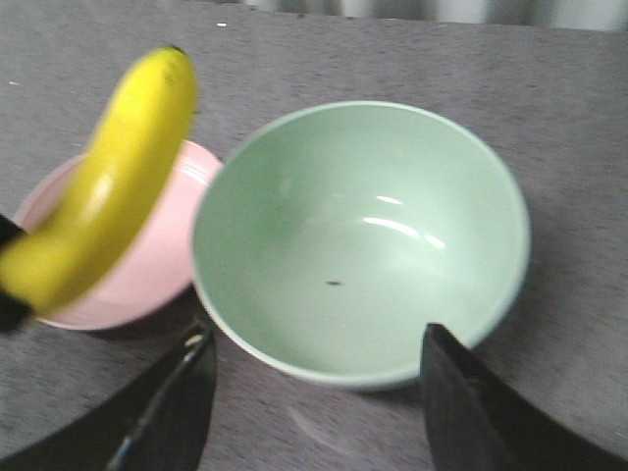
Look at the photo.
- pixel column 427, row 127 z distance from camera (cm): 32.0
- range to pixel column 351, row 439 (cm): 29.9
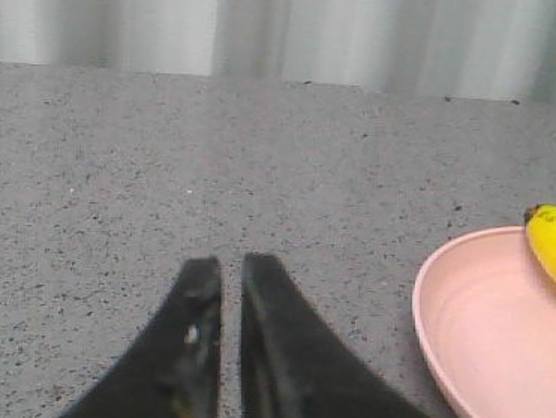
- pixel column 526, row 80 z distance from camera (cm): 70.4
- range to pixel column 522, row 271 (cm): 44.0
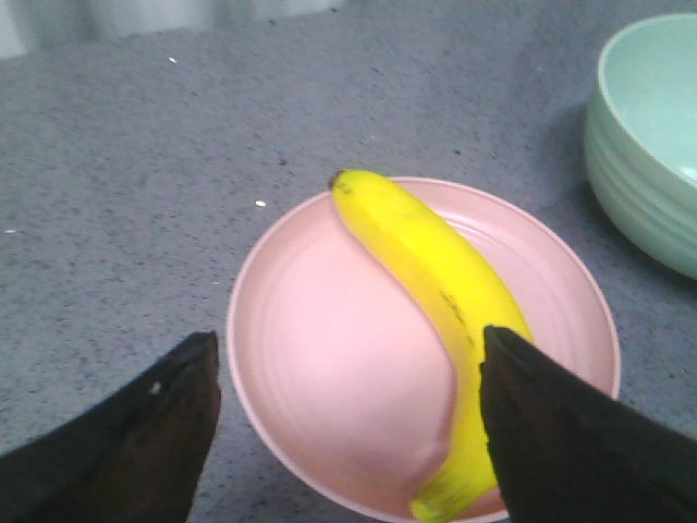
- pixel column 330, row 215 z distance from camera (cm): 33.8
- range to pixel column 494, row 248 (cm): 32.9
